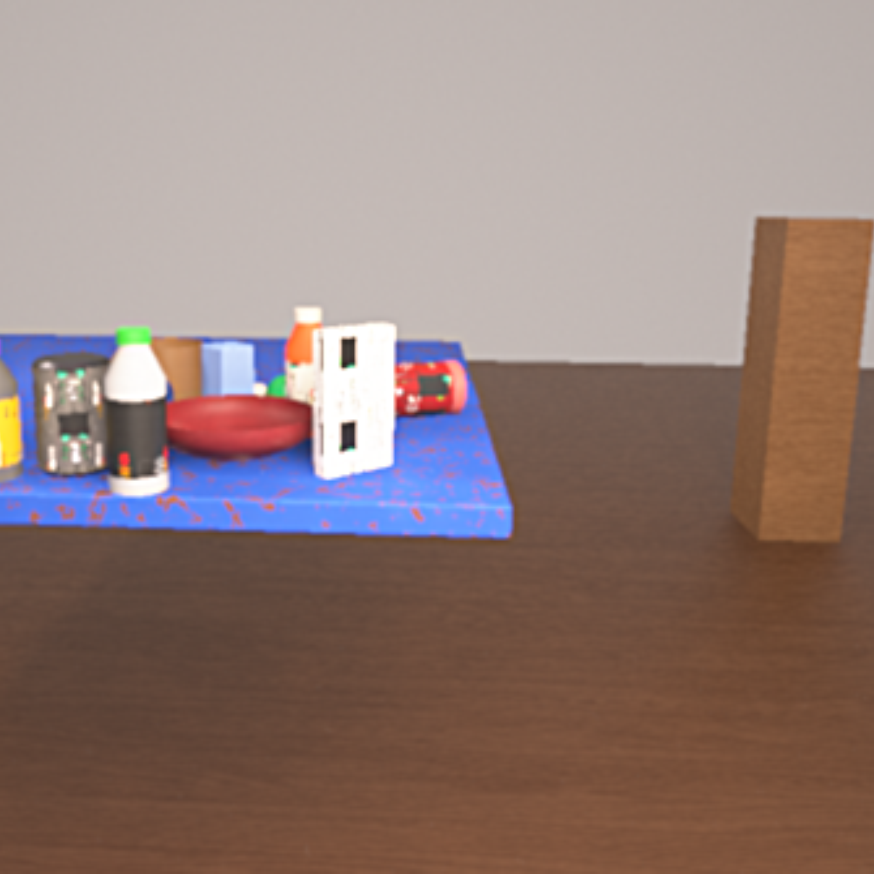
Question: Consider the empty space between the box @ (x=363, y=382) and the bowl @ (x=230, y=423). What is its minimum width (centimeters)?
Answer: About 3 centimeters

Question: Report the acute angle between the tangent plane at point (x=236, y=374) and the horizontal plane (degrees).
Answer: About 90°

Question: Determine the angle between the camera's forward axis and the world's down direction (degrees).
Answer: About 75°

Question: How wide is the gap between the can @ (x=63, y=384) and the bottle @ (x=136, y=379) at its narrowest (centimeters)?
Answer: About 3 centimeters

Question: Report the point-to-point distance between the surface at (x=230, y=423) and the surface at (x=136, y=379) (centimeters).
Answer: About 23 centimeters

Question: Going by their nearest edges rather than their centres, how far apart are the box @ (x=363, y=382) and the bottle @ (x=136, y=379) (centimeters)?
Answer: About 14 centimeters

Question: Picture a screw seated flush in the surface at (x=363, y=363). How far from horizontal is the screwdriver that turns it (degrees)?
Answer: About 0°

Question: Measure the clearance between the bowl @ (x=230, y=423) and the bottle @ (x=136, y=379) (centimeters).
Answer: About 2 centimeters

